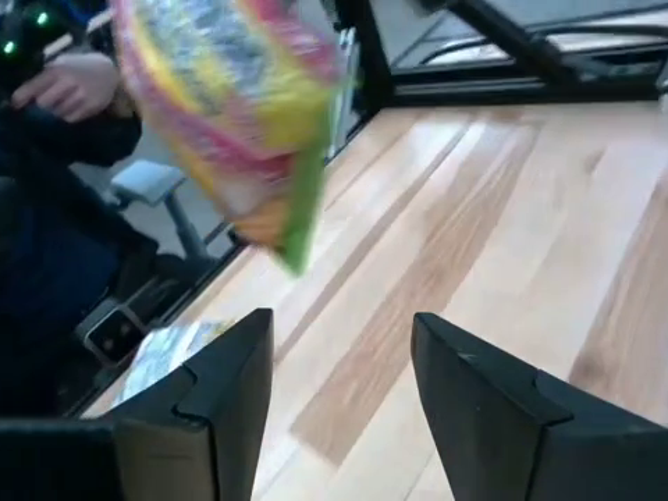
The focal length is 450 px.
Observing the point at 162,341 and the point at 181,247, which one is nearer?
the point at 162,341

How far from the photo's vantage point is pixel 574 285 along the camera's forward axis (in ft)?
1.00

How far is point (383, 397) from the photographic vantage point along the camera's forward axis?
294 mm

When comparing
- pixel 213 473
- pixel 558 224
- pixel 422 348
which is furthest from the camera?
pixel 558 224

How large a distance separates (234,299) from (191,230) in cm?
65.9

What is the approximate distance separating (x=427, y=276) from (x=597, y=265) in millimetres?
113

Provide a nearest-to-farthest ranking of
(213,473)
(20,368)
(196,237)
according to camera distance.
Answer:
(213,473), (20,368), (196,237)

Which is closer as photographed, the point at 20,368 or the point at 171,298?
the point at 171,298

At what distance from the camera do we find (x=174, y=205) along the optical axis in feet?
3.21

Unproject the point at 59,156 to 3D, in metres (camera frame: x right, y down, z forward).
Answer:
(-0.512, -0.175, 0.804)

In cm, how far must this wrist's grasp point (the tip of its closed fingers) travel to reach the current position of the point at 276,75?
7.3

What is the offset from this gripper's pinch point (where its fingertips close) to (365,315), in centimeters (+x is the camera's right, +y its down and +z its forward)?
(2.1, 3.1, 24.1)

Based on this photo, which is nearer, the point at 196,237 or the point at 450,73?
the point at 450,73

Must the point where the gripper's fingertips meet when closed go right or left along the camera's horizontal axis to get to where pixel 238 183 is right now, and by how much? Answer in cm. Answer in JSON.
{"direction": "left", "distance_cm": 3.6}

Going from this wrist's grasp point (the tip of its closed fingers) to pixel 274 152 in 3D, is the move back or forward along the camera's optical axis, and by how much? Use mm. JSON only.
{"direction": "forward", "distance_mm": 30}

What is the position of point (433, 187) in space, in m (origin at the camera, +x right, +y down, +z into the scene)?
(0.094, -0.060, 0.440)

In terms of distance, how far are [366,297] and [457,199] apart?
0.13m

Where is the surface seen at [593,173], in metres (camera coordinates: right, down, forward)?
(0.208, -0.062, 0.377)

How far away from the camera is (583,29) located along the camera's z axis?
544 mm

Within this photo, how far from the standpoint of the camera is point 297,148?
0.454 feet

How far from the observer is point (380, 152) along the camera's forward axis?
1.724 ft

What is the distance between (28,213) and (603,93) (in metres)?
0.87

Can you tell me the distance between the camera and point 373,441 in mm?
274

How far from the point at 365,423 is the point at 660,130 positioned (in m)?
0.34

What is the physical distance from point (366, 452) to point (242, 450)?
21.5 centimetres

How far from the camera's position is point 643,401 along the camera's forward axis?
241 mm

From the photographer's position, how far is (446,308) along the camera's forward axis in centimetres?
32.9
